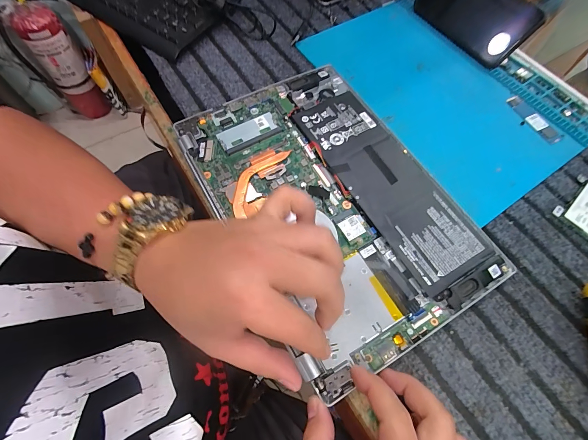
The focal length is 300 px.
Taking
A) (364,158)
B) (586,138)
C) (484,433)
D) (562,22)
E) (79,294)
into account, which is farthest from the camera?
(562,22)

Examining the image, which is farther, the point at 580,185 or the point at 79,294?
the point at 580,185

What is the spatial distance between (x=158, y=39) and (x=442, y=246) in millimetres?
455

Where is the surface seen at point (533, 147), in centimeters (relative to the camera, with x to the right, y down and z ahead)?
(28.7, -8.8, 36.0)

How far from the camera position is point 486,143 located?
0.361 metres

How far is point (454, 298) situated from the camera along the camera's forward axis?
27.0 centimetres

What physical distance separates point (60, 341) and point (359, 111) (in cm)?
36.5

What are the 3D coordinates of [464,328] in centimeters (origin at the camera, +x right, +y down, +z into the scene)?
(15.5, 9.9, 27.3)

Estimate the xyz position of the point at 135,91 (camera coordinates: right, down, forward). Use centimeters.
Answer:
(-69.6, -56.8, 132.1)

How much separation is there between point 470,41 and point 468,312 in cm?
36.4

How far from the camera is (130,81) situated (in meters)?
1.307

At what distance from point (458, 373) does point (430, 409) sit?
0.067 meters

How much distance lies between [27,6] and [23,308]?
1371 millimetres

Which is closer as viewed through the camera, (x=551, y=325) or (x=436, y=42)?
(x=551, y=325)

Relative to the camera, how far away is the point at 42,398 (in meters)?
0.212

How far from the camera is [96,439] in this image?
0.215 m

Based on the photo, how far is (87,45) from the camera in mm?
1251

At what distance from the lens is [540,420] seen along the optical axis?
24.4 centimetres

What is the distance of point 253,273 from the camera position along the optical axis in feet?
0.580

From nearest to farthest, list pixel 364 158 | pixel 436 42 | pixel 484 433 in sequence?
pixel 484 433, pixel 364 158, pixel 436 42

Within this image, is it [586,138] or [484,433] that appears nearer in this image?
[484,433]

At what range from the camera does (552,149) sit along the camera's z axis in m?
0.359

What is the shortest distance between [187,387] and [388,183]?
30.0cm
